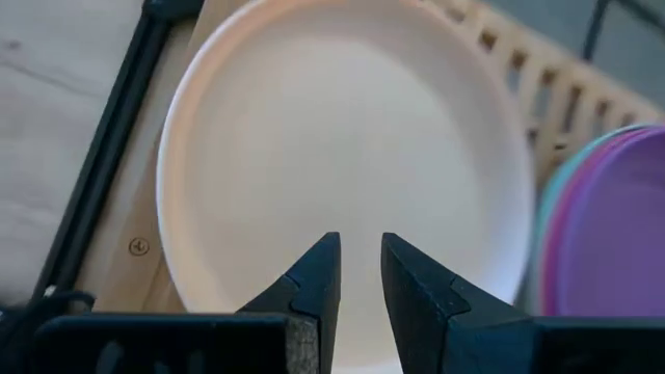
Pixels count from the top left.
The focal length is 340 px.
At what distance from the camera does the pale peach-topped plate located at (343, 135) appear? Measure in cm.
17.4
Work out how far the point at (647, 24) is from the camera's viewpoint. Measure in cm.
77.9
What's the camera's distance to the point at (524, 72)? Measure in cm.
22.3
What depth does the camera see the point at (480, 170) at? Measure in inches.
7.7
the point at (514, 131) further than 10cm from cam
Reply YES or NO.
YES
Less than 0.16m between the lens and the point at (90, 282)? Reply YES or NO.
NO
